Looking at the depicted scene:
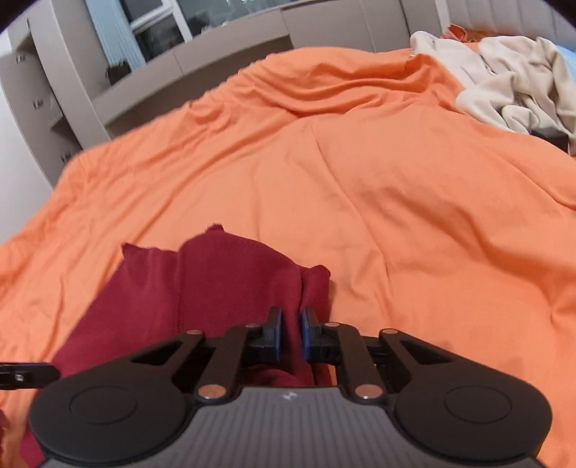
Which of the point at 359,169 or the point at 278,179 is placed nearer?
the point at 359,169

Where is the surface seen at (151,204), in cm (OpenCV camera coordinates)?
(-28.0, -9.2, 47.6)

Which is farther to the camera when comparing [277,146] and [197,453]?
[277,146]

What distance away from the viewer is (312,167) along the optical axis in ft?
1.140

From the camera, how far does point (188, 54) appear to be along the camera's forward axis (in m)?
1.194

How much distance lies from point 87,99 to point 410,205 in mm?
2085

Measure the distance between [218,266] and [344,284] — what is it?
100mm

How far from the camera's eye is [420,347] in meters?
0.077

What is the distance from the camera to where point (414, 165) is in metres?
0.241

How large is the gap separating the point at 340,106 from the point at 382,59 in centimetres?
18.3

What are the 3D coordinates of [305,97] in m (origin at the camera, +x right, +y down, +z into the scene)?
(0.033, -0.380, 0.584)

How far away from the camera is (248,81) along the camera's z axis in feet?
2.085

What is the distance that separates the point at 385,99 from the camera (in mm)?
473

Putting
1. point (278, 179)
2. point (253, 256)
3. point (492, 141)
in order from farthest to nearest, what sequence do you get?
point (278, 179)
point (492, 141)
point (253, 256)

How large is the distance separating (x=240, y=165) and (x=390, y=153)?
278 mm

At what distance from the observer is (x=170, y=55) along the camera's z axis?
1.176 m

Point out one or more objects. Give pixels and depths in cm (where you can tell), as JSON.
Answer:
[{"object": "window", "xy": [159, 38]}, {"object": "dark red garment", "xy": [202, 288], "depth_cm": 17.6}]

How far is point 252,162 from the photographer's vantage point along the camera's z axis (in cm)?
45.0
